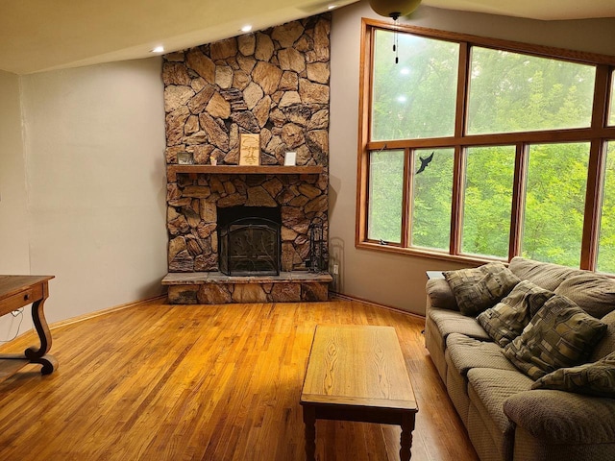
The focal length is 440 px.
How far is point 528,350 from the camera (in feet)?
7.84

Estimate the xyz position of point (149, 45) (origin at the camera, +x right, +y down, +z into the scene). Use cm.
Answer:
(-147, -172, 409)

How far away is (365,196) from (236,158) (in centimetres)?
161

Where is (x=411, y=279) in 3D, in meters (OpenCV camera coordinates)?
(1.11, 0.53, 4.70)

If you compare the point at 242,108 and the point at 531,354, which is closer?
the point at 531,354

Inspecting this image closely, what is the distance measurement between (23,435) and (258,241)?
327 cm

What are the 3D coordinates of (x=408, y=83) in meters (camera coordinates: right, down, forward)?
(1.08, -1.58, 4.70)

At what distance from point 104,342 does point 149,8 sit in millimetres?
2761

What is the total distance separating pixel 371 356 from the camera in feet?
8.29

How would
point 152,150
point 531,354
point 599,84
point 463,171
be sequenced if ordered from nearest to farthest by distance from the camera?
point 531,354
point 599,84
point 463,171
point 152,150

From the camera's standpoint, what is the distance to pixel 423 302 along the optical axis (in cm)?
459

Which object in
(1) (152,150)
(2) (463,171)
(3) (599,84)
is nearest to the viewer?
(3) (599,84)

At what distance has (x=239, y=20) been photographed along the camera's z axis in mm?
4004

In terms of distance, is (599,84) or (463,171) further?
(463,171)

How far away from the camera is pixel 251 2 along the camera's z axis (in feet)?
11.0

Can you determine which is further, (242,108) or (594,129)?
(242,108)

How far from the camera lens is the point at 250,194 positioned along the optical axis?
5.40 metres

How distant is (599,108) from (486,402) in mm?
2578

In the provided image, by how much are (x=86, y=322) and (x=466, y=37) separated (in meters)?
4.62

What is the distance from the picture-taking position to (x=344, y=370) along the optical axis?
2334 millimetres

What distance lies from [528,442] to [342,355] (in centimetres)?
104

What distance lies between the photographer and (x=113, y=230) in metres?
4.76

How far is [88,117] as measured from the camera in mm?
4430
